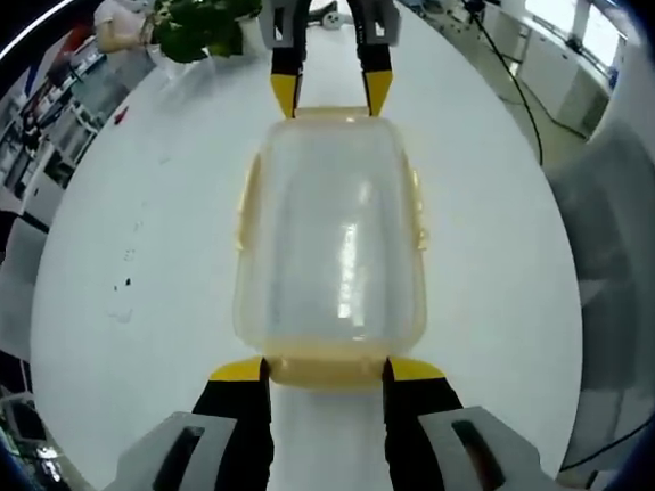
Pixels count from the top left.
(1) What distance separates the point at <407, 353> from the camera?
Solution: Approx. 18 cm.
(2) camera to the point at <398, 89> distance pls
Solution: Approx. 33 cm.
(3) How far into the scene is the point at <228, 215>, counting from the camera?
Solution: Approx. 26 cm.
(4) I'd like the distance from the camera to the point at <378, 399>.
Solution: Approx. 17 cm.
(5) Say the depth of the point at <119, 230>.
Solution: Approx. 28 cm.
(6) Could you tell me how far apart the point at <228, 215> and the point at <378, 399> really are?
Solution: Approx. 24 cm.
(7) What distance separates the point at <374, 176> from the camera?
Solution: Approx. 24 cm.
